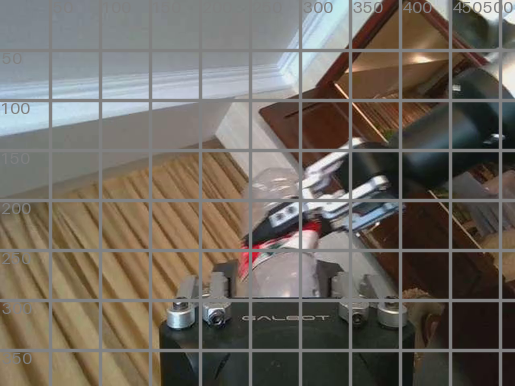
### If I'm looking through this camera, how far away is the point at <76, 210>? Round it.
2.2 metres

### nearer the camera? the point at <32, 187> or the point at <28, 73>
The point at <28, 73>

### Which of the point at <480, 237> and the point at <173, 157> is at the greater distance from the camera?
The point at <480, 237>

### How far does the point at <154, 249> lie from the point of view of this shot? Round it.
2.3 metres

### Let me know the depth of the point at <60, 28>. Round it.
1.4 metres

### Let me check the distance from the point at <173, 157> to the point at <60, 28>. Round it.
1.5 metres

